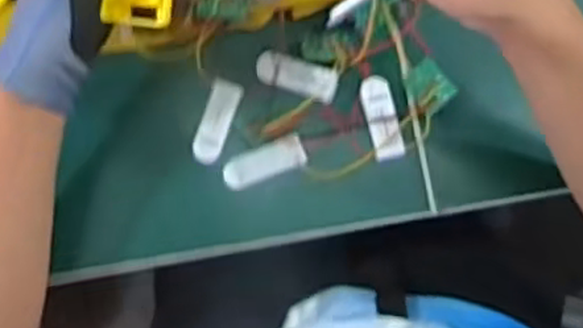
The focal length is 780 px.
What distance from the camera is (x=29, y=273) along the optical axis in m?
0.487

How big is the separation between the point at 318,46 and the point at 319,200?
11.2cm

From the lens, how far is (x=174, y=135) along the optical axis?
57.0 centimetres

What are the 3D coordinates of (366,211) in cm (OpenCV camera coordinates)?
(5.5, 3.5, 58.0)

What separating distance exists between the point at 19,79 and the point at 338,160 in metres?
0.229

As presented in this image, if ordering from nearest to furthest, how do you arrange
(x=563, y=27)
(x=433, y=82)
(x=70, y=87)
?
(x=563, y=27), (x=70, y=87), (x=433, y=82)

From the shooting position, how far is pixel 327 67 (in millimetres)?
567

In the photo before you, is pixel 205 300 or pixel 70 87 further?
pixel 205 300

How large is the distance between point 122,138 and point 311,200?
5.77 inches

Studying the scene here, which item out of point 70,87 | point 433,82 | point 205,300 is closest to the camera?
point 70,87

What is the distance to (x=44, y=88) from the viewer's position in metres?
0.454

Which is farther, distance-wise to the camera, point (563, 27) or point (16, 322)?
point (16, 322)

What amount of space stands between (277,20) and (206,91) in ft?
0.236

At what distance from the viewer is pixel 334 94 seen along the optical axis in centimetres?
56.5

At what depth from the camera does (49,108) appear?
467 millimetres

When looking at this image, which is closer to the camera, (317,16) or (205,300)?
(317,16)

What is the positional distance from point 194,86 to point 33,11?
0.152 m

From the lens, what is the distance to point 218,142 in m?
0.551

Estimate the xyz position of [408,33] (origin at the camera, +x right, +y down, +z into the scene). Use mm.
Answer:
(84, -94, 574)

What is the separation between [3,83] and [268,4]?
198 millimetres

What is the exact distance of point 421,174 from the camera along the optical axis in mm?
572

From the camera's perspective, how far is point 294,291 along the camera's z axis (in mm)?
646

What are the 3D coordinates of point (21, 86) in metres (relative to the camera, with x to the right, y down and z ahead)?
(-0.155, -0.045, 0.446)
